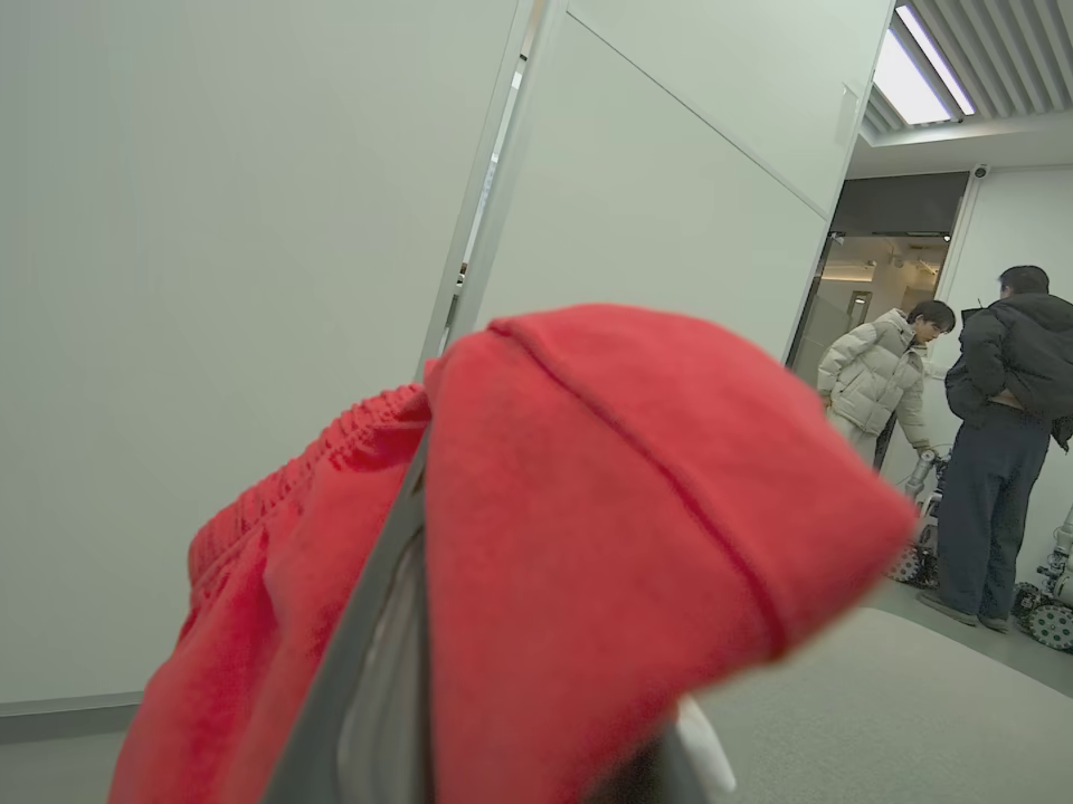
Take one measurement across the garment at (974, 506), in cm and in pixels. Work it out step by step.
Physical size ≈ 37.2 cm
Opposite edges: (942, 499), (1025, 518)
Size in the image = √((1025 - 942)² + (518 - 499)²) = 85 px
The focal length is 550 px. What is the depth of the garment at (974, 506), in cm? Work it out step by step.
Depth = focal length · physical size / size in the image = 550 · 37.2 / 85 = 240.7 cm
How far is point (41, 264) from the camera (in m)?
0.593
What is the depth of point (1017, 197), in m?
3.370
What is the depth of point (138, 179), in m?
0.623
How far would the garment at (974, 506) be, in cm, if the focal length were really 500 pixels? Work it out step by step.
Depth = focal length · physical size / size in the image = 500 · 37.2 / 85 = 218.8 cm
